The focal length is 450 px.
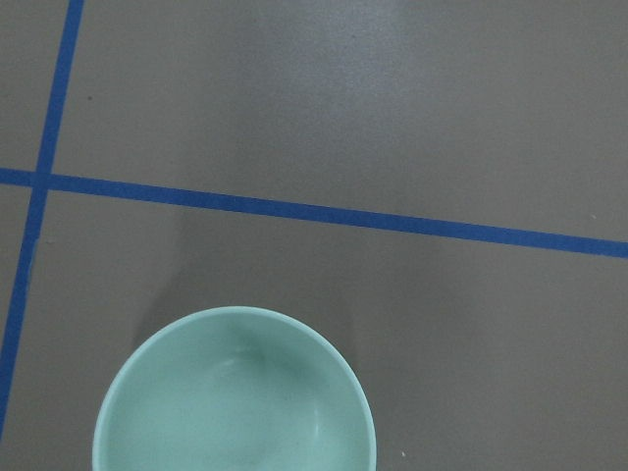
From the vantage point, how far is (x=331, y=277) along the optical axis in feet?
0.925

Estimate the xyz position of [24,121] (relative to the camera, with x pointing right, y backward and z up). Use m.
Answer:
(-0.185, -0.287, 0.072)

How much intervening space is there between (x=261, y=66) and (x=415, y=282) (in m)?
0.170

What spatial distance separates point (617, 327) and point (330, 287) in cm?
18.2

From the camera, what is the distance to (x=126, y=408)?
0.228 m

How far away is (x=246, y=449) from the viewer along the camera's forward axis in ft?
0.859

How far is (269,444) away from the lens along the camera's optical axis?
0.263m

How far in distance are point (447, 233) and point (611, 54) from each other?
16.6 cm

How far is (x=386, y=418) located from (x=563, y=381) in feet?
0.370

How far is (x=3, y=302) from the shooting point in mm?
275

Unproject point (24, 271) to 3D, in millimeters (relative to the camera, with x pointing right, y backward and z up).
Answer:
(-178, -278, -23)

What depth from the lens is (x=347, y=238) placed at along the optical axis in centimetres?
28.5

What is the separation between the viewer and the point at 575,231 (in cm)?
28.9

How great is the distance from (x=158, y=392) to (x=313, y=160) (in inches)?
6.42

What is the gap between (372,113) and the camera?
293mm

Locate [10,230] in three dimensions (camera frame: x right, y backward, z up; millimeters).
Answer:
(-188, -280, 2)

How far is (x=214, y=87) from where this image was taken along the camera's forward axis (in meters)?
0.292

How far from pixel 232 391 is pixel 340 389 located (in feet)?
0.221
